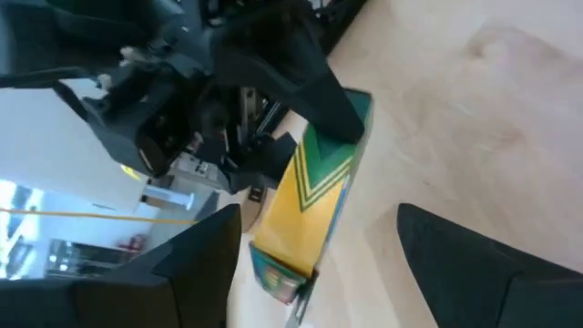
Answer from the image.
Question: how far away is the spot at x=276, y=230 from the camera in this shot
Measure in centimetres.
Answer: From the lens, the spot at x=276, y=230 is about 11.7 cm away.

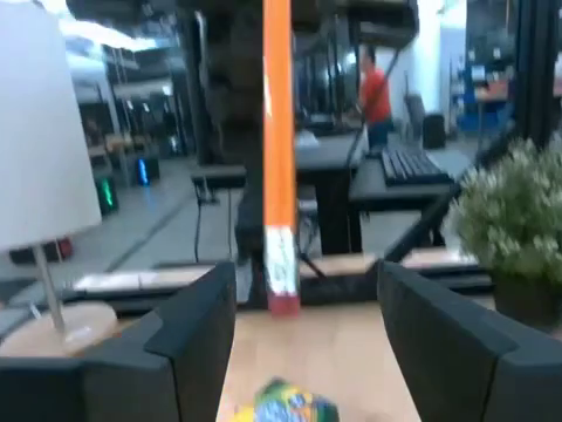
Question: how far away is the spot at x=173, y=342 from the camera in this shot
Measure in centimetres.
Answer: From the lens, the spot at x=173, y=342 is about 6.3 cm away.

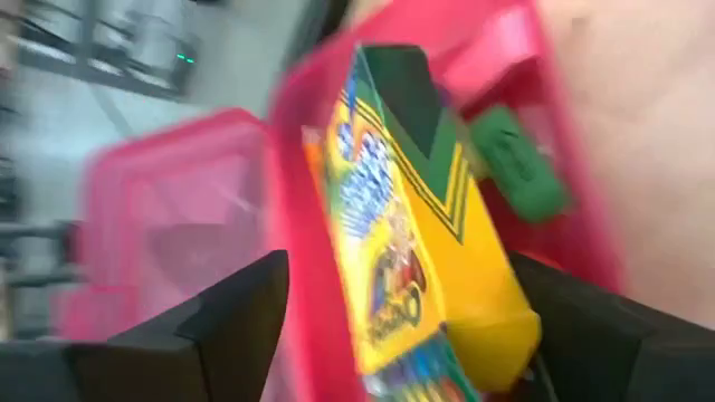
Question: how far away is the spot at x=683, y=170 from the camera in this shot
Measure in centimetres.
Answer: From the lens, the spot at x=683, y=170 is about 12.1 cm away.

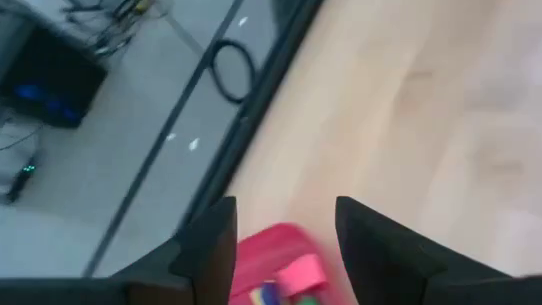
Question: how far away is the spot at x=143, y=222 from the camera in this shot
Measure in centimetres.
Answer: From the lens, the spot at x=143, y=222 is about 153.0 cm away.

